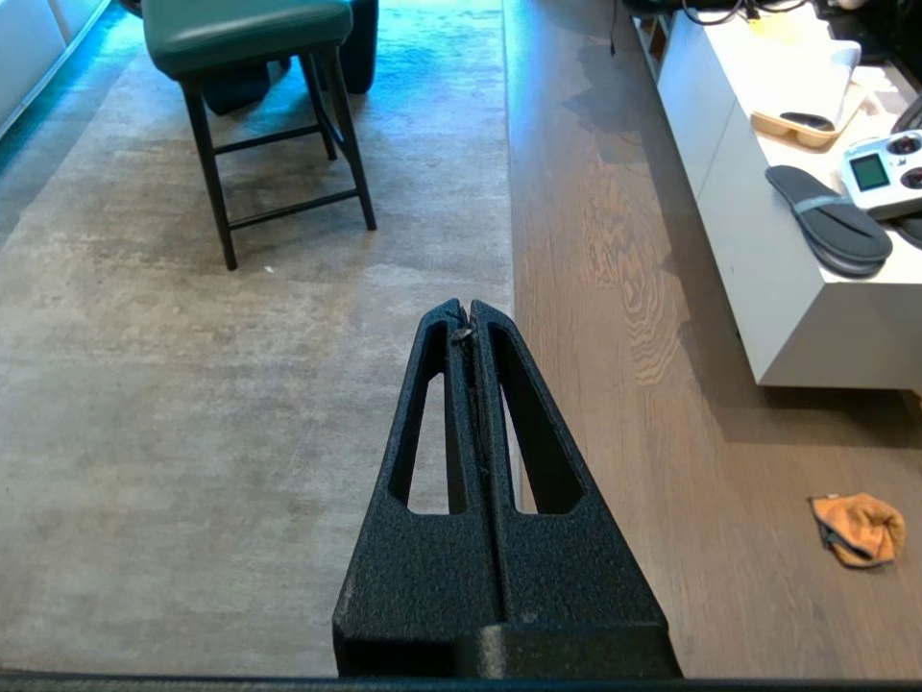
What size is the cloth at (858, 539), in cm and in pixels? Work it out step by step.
Actual size ≈ 13.6 cm
Edge pixels: (857, 494), (860, 568)
Apparent size = sqrt((860 - 857)^2 + (568 - 494)^2) = 74 px
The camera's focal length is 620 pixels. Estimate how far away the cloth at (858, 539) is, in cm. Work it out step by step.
Distance = focal length * actual size / apparent size = 620 * 13.6 / 74 = 113.9 cm
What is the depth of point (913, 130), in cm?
121.5
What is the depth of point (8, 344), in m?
1.558
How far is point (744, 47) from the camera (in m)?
1.503
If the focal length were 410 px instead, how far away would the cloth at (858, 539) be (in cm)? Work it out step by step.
Distance = focal length * actual size / apparent size = 410 * 13.6 / 74 = 75.4 cm
